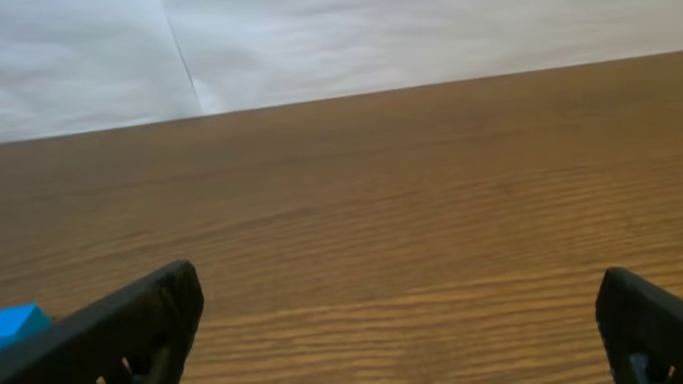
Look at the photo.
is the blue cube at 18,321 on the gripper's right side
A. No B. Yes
A.

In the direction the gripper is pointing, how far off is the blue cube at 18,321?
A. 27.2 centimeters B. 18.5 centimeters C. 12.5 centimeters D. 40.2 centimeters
C.

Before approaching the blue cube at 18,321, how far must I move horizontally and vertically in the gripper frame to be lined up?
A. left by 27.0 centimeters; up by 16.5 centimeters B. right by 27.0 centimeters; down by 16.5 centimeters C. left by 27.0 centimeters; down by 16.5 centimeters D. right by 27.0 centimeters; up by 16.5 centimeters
C.

